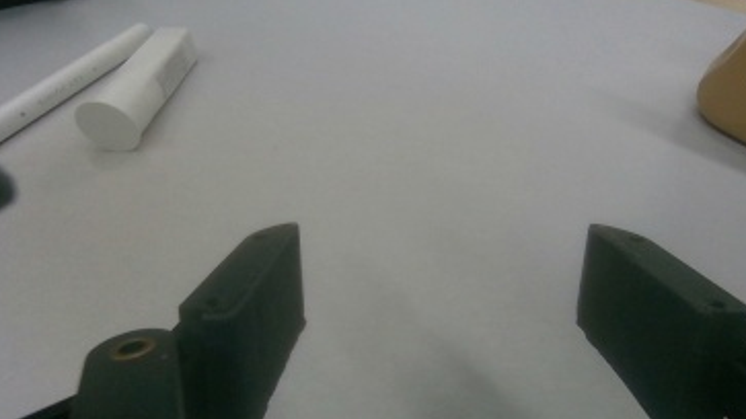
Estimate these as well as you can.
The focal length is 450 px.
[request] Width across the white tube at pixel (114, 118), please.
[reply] 2.5 cm
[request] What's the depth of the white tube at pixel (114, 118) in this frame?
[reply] 20.0 cm
